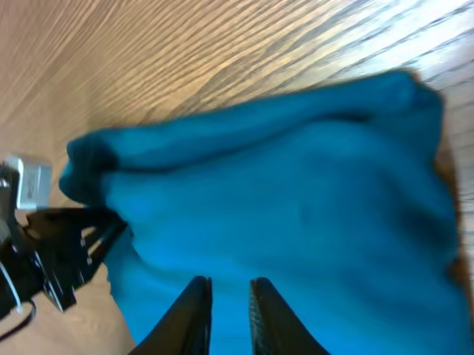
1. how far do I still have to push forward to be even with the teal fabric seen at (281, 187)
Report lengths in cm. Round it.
11
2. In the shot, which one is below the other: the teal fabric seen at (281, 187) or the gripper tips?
the gripper tips
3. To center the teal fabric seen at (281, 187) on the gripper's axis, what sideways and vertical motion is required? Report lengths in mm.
right by 33 and down by 22
